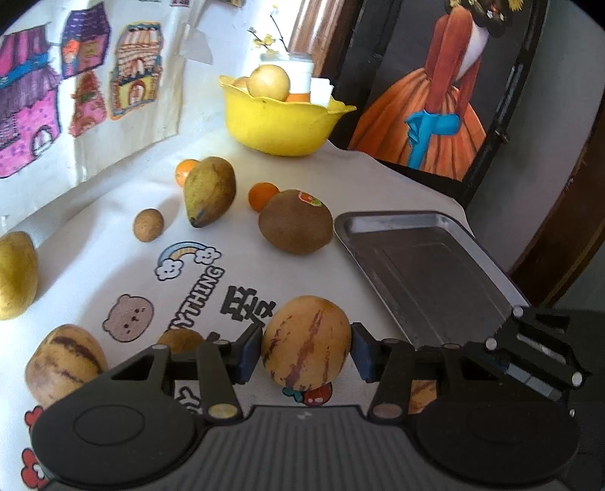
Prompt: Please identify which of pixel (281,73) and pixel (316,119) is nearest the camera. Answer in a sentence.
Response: Comparing pixel (281,73) with pixel (316,119), the nearer to the camera is pixel (281,73).

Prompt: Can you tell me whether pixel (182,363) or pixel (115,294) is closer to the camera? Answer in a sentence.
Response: Between pixel (182,363) and pixel (115,294), the one that comes first in depth is pixel (182,363).

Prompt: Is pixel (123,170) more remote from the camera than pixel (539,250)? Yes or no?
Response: No

